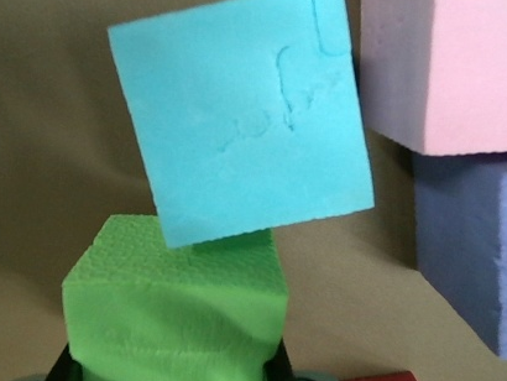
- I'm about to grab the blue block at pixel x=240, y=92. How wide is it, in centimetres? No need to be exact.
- 5cm
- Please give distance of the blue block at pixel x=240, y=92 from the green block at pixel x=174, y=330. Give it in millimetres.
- 63mm
